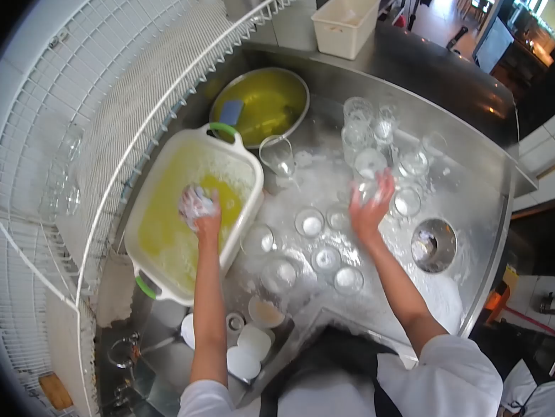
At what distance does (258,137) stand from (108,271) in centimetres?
70.5

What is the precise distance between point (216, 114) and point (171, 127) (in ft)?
0.545

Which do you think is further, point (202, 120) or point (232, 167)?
point (202, 120)

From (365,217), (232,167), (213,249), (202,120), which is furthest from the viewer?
(202,120)

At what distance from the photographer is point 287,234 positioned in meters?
0.655

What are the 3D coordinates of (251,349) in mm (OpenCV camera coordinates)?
(-140, 658, 872)

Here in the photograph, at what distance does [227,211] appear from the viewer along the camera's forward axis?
54.8 cm

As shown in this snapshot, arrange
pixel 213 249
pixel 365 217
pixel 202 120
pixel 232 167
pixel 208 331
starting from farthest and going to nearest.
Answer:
1. pixel 202 120
2. pixel 232 167
3. pixel 213 249
4. pixel 365 217
5. pixel 208 331

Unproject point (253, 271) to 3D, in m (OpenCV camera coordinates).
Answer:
(-0.075, 0.191, 0.644)

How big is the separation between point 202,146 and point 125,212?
0.342m

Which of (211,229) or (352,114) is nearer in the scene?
(211,229)

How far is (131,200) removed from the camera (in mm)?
590

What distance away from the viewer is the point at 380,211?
1.389 ft

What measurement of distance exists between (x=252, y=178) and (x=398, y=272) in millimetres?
415

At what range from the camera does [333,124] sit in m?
0.822

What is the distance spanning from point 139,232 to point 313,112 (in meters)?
0.776

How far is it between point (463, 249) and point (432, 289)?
0.590 feet

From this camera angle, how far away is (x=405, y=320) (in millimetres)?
360

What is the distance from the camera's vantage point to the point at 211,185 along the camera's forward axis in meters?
0.578

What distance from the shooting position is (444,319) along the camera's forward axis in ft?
1.597

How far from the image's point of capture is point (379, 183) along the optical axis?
1.328ft

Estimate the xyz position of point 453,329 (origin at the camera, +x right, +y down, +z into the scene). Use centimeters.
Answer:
(58.5, 41.6, 47.2)
